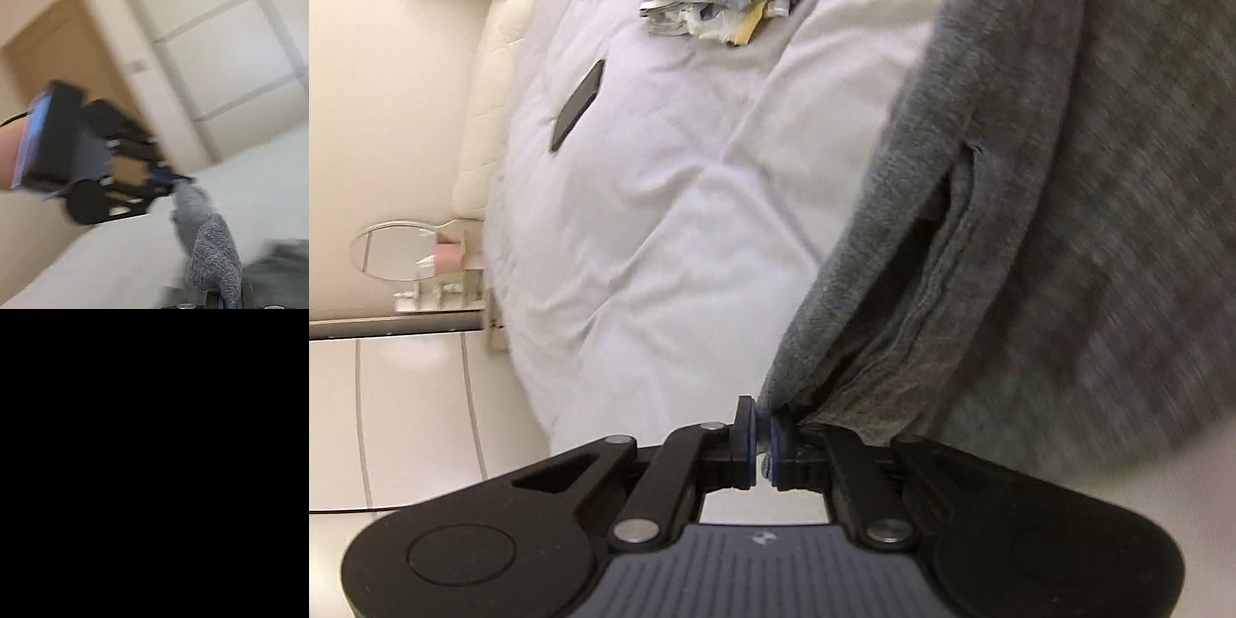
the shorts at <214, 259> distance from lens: 0.1 m
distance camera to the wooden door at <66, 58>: 3.0 m
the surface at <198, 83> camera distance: 2.8 m
